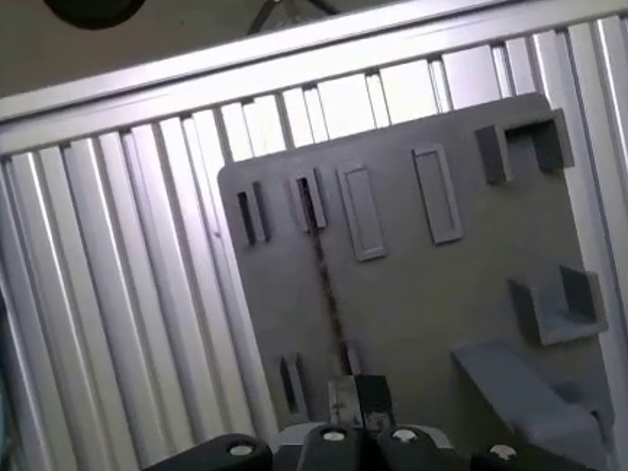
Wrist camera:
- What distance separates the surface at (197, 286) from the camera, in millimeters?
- 364 mm
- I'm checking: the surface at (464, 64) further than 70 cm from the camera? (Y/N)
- N
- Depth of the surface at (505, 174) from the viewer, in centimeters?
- 31.3 cm
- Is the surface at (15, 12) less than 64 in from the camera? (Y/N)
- Y
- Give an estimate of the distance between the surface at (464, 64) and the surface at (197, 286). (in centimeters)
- 21.6 cm
